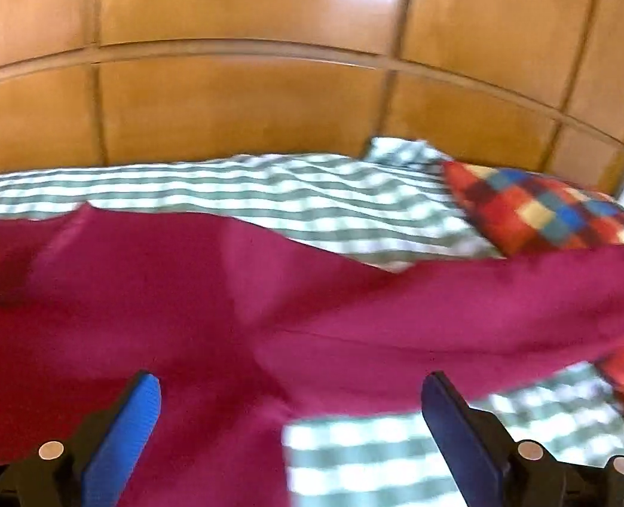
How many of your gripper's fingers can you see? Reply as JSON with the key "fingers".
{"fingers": 2}
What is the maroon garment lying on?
A green-and-white checked sheet
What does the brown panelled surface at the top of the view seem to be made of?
Wood
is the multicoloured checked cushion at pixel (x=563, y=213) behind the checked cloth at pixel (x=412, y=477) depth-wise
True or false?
True.
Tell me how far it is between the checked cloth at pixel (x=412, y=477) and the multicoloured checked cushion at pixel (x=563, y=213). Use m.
About 0.330 m.
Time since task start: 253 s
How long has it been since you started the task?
It has been 253 seconds since I started the task.
